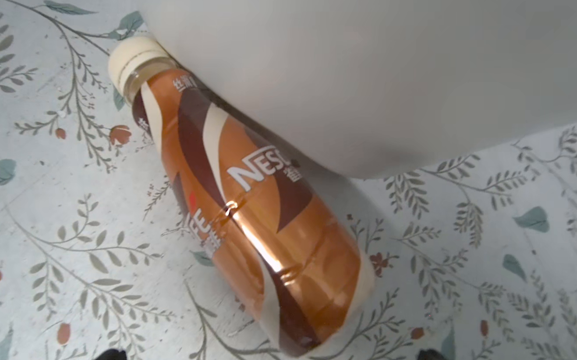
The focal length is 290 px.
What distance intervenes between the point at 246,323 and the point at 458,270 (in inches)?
5.77

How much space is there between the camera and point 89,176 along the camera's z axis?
0.518 feet

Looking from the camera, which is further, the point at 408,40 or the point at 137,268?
the point at 137,268

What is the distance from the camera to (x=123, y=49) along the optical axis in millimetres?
156

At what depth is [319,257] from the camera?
11.9cm

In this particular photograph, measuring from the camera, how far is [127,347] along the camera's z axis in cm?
14.5

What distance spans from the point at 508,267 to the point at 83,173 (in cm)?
28.1

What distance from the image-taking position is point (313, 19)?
0.088 metres

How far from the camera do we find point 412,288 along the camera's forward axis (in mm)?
192

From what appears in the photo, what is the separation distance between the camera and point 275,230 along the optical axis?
0.386 ft

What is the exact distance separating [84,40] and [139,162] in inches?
3.03

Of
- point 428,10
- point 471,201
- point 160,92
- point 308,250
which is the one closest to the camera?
point 428,10

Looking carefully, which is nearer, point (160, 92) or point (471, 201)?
point (160, 92)

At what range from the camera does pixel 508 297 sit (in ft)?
0.685

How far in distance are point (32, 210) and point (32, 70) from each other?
2.97 inches

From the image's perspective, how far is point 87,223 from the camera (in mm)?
153

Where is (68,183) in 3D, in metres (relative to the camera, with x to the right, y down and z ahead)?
(-0.121, 0.002, 0.154)

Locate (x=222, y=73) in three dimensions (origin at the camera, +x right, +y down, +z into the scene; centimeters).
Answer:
(-3.2, -4.7, 14.2)

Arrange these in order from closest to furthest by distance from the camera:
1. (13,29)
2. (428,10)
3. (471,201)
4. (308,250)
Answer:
1. (428,10)
2. (308,250)
3. (13,29)
4. (471,201)

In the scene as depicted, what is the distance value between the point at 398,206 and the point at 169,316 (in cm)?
15.6

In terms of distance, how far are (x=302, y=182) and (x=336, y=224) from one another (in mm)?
23

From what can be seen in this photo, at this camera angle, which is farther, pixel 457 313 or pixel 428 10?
pixel 457 313

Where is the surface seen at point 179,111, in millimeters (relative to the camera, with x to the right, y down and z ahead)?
(-52, -30, 139)
